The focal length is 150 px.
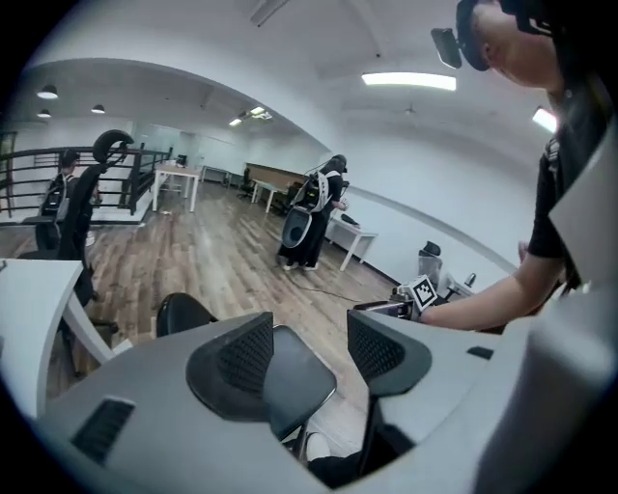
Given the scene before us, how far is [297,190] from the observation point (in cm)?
387.5

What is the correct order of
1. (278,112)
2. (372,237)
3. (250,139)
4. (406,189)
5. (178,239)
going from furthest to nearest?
(250,139) → (372,237) → (406,189) → (278,112) → (178,239)

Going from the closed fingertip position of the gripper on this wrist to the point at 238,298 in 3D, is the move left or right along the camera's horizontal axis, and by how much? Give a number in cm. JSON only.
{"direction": "left", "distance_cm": 63.9}

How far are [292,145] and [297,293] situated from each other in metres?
4.612

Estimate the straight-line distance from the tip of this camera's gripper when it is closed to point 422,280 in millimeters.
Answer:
369

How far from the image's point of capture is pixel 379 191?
8.885ft

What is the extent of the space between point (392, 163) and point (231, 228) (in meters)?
3.337

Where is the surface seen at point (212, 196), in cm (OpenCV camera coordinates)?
(-292.9, -144.6, 385.5)

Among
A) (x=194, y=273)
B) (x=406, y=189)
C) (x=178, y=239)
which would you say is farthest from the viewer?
(x=406, y=189)

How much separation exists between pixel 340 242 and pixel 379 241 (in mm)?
908

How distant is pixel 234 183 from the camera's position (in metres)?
5.596

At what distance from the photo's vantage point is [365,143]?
276.2 centimetres

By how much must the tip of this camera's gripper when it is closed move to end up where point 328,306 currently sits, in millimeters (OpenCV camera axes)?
(207, 636, 1406)

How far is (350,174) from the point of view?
10.083 feet

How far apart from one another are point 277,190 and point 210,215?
2115mm

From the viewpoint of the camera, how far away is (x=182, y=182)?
149.24 inches

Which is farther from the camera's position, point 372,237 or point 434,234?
point 372,237

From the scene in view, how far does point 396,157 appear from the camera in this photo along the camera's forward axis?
7.909ft

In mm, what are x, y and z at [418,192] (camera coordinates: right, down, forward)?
(2027, -952, 2249)

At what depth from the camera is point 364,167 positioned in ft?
9.349

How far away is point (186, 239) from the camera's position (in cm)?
157.4

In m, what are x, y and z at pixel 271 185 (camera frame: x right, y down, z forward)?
(-1.255, -1.954, 4.624)

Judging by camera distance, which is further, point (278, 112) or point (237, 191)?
point (237, 191)

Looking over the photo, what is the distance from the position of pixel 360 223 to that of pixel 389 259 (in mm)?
969

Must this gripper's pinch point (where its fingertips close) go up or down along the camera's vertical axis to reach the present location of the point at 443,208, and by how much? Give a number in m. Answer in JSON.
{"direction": "up", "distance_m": 0.671}

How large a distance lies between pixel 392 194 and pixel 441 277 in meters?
1.809

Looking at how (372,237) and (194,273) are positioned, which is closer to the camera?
(194,273)
